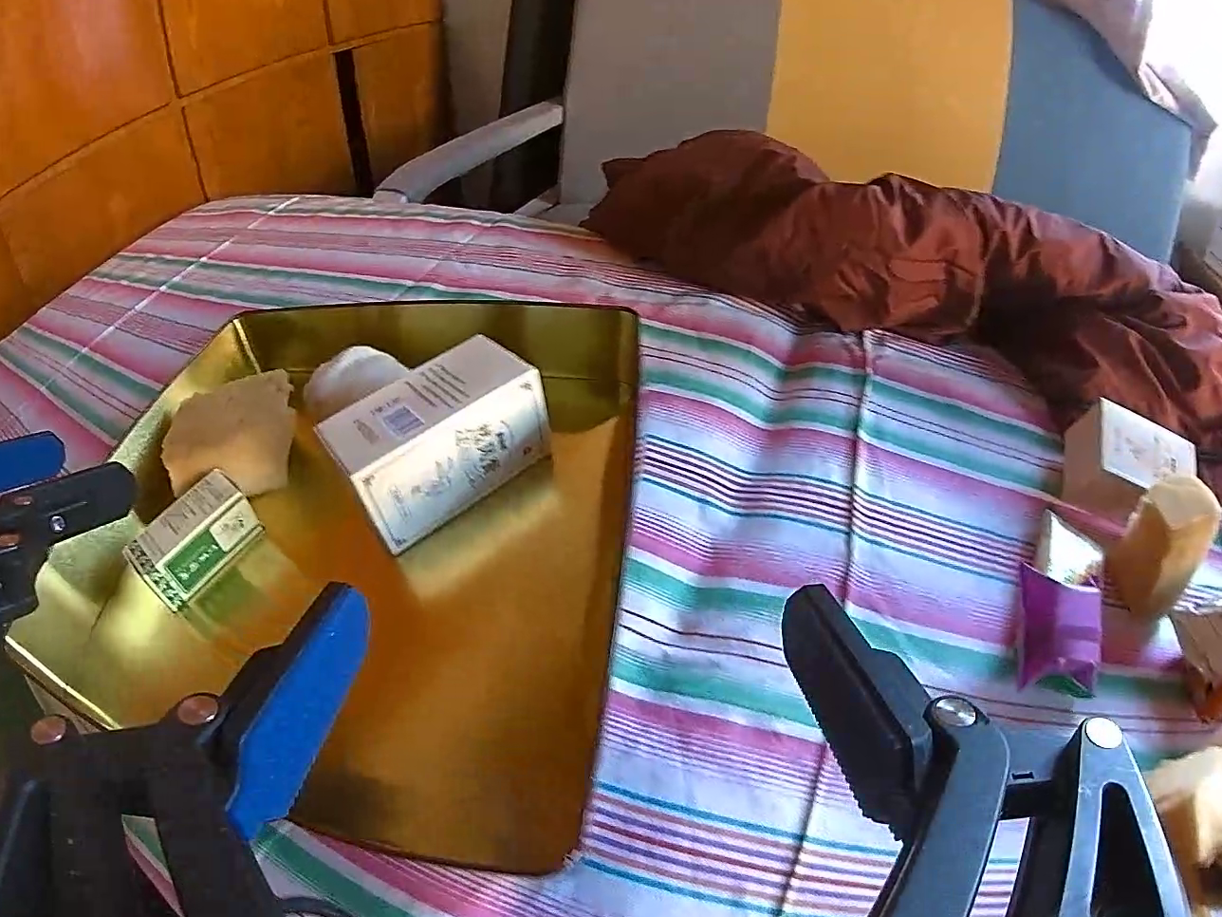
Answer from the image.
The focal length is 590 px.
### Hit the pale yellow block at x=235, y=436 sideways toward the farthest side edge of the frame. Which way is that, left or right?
right

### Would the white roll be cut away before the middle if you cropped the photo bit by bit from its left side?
yes

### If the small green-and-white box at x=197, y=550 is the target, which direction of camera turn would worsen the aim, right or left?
right

